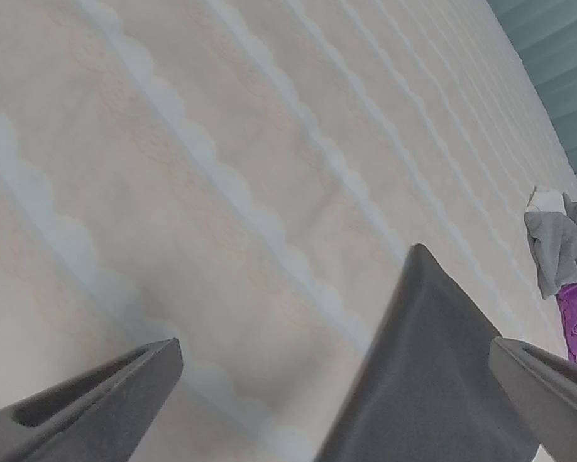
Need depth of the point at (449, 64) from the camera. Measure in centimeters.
It's about 39.4 cm away.
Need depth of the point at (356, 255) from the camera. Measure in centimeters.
It's about 21.2 cm away.
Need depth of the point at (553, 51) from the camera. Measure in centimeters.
It's about 100.7 cm away.
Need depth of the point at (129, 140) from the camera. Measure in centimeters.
It's about 14.5 cm away.
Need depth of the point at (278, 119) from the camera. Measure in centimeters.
It's about 19.8 cm away.
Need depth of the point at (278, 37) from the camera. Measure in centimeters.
It's about 21.1 cm away.
